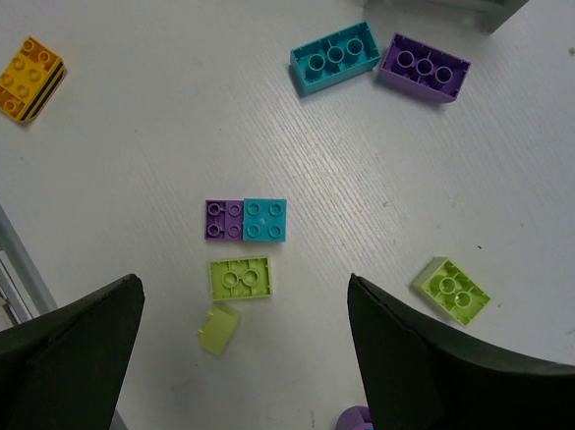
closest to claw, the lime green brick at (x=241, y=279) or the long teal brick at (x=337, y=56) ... lime green brick
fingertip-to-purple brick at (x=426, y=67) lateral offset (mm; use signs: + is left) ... -136
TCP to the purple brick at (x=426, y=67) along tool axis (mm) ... 217
